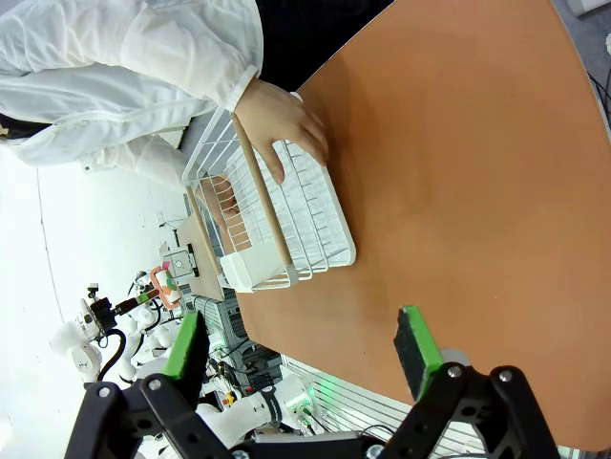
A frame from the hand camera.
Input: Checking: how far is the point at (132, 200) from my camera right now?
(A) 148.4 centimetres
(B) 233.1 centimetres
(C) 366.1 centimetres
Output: C
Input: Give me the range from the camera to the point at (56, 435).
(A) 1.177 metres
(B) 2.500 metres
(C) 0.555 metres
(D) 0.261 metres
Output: B
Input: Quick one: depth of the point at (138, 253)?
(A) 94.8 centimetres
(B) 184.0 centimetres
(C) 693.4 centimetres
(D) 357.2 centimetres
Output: D
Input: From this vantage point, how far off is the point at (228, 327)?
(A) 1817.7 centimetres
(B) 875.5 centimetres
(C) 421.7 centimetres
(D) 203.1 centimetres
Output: D
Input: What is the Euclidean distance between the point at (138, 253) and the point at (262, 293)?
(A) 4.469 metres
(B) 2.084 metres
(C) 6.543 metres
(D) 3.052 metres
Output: D
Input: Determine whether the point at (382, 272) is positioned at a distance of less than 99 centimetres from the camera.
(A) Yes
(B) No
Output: A
